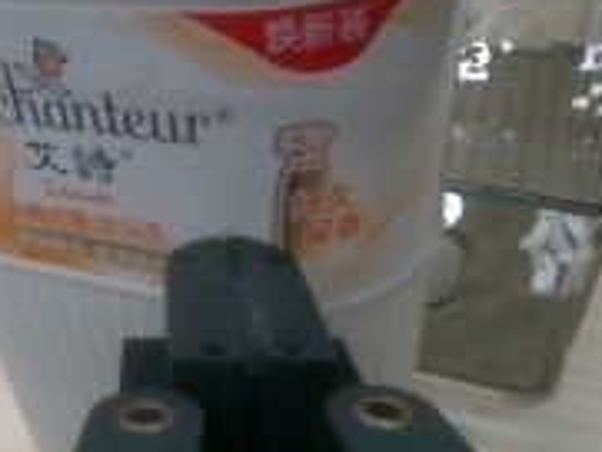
Could you estimate how far the spot at pixel (141,131) is from the camera?
A) 16.6 centimeters
B) 9.3 centimeters
B)
Which lies at a shorter distance from the camera: the spot at pixel (231,224) or the spot at pixel (567,237)?
A) the spot at pixel (567,237)
B) the spot at pixel (231,224)
B)
Tell me the distance from the camera to the spot at pixel (344,74).
A) 16.1 centimeters
B) 24.4 centimeters
C) 10.7 centimeters
D) 7.0 centimeters
C)
What depth does the camera see the spot at pixel (88,14) at?
A) 28.1 centimeters
B) 47.0 centimeters
C) 10.0 centimeters
D) 16.8 centimeters
C)
Could you work out the distance between the spot at pixel (141,131) and the spot at pixel (34,157)?
A) 2.9 centimeters
B) 1.9 centimeters
C) 4.6 centimeters
A)
So how far away from us is the spot at pixel (34,157) in this picture?
A) 20.4 centimeters
B) 37.0 centimeters
C) 11.3 centimeters
C)
I want to know how far the spot at pixel (490,247) is from the camera.
A) 34.1 centimeters
B) 21.5 centimeters
C) 8.5 centimeters
D) 13.5 centimeters
B)
